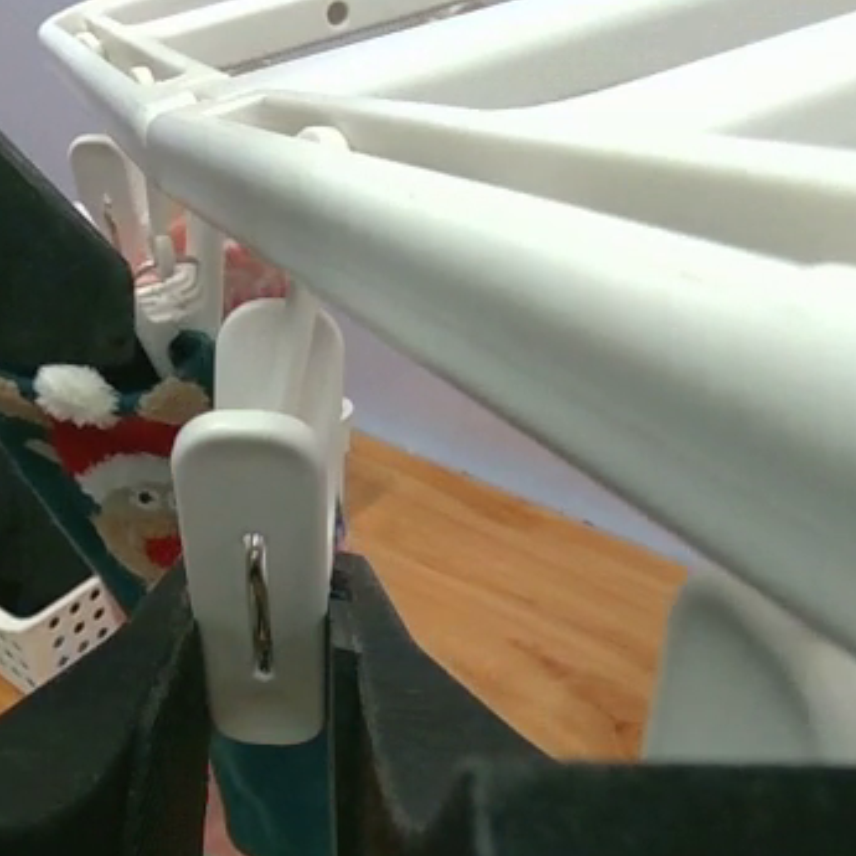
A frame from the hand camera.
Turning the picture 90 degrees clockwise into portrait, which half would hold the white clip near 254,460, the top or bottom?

Top.

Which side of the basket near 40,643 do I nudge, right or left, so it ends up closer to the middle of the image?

Left.

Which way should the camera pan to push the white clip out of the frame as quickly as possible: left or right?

Right.

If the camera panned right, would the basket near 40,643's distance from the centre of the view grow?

Yes.

